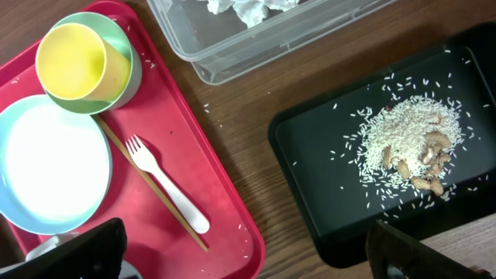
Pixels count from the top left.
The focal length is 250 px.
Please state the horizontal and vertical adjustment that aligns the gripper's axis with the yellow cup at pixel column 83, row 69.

Left 17.6 cm; up 2.8 cm

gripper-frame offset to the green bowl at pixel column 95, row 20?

Left 17.5 cm; up 7.6 cm; forward 24.5 cm

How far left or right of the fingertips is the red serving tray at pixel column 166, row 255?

Left 10.6 cm

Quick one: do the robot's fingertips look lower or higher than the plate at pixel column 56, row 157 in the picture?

Lower

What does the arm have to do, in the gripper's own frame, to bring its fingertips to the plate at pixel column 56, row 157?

Left 26.2 cm; down 9.5 cm; forward 22.7 cm

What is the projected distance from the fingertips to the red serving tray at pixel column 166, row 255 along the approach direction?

Roughly 16.4 cm

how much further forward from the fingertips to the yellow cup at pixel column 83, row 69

Roughly 20.2 cm

